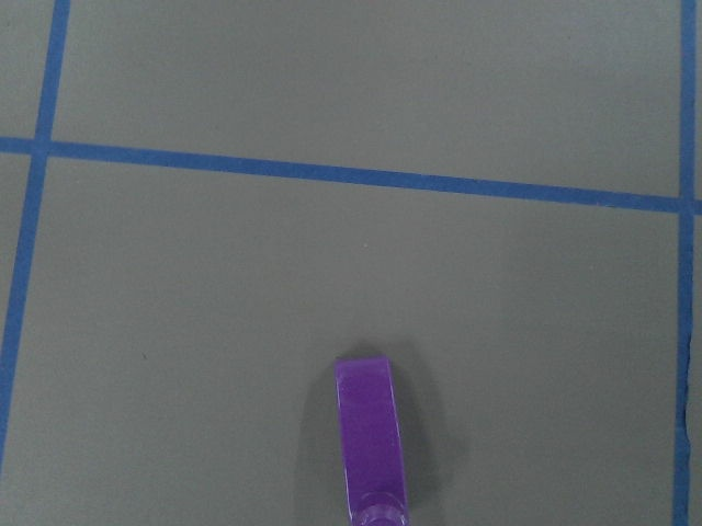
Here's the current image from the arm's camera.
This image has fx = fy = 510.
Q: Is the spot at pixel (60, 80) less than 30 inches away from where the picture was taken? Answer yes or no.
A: Yes.
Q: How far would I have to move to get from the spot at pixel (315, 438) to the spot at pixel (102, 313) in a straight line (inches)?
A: 5.7 inches.
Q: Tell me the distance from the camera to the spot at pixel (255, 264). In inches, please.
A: 12.1 inches.
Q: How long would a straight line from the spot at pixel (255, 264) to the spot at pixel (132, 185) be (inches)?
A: 3.5 inches.
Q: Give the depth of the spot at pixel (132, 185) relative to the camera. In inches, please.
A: 12.2 inches.
